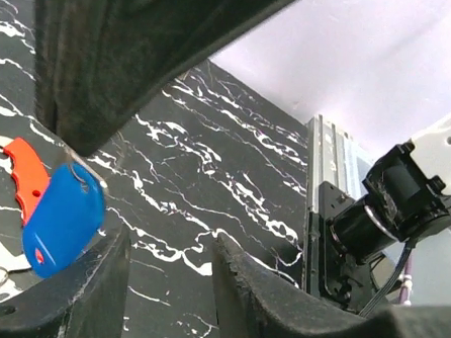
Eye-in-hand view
How far does the blue key sit to either side of the jaws? (Unit: centimetres)
Answer: 2.8 centimetres left.
